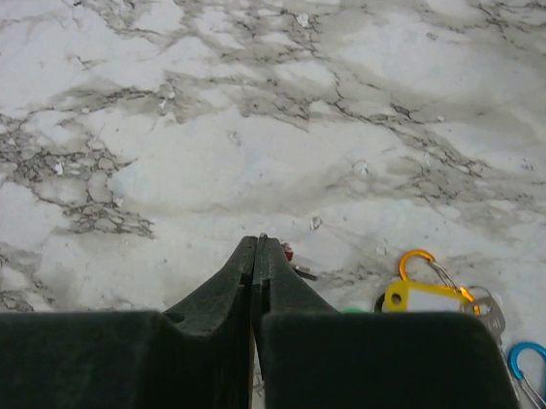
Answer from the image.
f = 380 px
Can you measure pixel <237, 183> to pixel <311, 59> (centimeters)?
approximately 10.3 cm
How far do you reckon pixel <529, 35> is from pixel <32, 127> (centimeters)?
approximately 35.6 cm
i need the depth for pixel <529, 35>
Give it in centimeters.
approximately 24.7 cm
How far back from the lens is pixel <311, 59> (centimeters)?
approximately 26.4 cm
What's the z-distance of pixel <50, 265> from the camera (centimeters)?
approximately 25.0 cm
